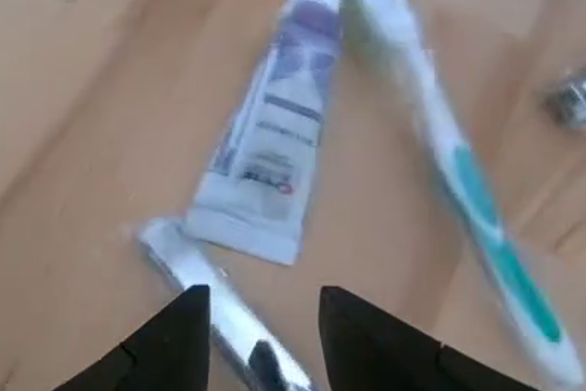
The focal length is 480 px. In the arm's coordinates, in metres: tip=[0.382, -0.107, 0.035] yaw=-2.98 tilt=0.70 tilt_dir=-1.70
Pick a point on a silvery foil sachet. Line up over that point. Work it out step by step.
Silvery foil sachet: at (228, 333)
Spot straight below the gripper: (234, 326)
Gap right in the picture ≈ -0.001 m
Gap up in the picture ≈ -0.002 m
Picture right, in the arm's axes = (cos(yaw), sin(yaw)) = (cos(-2.98), sin(-2.98)) = (-0.987, -0.161)
Picture up, in the arm's axes = (-sin(yaw), cos(yaw)) = (0.161, -0.987)
Move = gap right · picture right + gap up · picture up = -0.001 · (-0.987, -0.161) + (-0.002) · (0.161, -0.987) = (0.001, 0.002) m
New position = tip + move = (0.382, -0.107) + (0.001, 0.002) = (0.383, -0.105) m
Distance to move = √(0.001² + 0.002²) = 0.002 m
Lined up before moving (within 0.02 m)? 0.002 < 0.02, so yes
